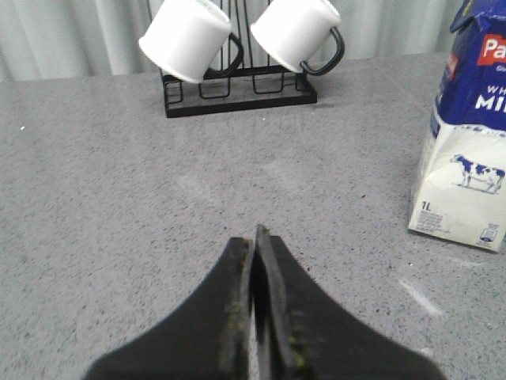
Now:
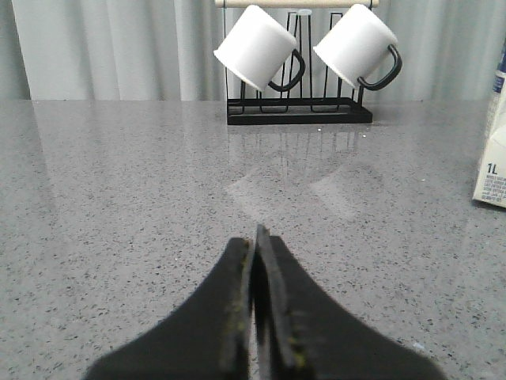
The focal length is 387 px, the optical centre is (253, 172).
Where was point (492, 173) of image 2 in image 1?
[426, 210]
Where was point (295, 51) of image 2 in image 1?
[231, 34]
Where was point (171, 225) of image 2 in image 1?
[116, 298]
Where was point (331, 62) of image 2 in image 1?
[272, 50]
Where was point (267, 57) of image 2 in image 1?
[202, 50]
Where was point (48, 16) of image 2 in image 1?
out of view
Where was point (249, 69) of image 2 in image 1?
[182, 63]
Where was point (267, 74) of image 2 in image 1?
[203, 66]
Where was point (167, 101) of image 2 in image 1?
[96, 78]
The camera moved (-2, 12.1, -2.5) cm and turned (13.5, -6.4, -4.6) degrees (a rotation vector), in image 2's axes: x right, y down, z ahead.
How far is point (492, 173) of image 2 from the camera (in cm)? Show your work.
Match in image 1: (426, 210)
Lens distortion: small
With the camera's turn undone = (426, 210) rotated by (-13.5, 6.4, 4.6) degrees = (485, 329)
Parallax in y = 329 - 173 = 156 px
Pixels from centre = 329 - 172 = 157 px
Depth = (focal length * move down - pixels from centre * move ahead) / parallax = (387 * 12.1 - 157 * (-2.5)) / 156 = (4682.7 - (-392.5)) / 156 = 5075.2 / 156 = 32.5 cm
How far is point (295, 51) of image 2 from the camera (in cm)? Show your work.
Match in image 1: (231, 34)
Lens distortion: small
With the camera's turn undone = (231, 34) rotated by (-13.5, 6.4, 4.6) degrees = (281, 131)
Parallax in y = 131 - 51 = 80 px
Pixels from centre = 131 - 172 = -41 px
Depth = (focal length * move down - pixels from centre * move ahead) / parallax = (387 * 12.1 - (-41) * (-2.5)) / 80 = (4682.7 - 102.5) / 80 = 4580.2 / 80 = 57.3 cm
